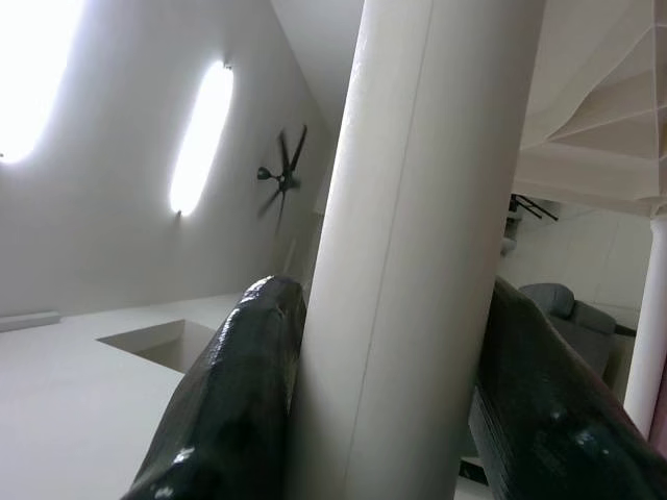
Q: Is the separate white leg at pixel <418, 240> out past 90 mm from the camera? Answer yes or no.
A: no
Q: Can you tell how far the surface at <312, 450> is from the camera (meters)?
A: Roughly 0.066 m.
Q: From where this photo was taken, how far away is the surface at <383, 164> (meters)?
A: Depth: 0.066 m.
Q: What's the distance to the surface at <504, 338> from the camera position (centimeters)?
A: Roughly 6.4 cm.
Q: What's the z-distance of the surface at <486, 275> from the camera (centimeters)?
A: That's 6.8 cm.
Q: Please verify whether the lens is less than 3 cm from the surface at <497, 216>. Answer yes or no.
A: no
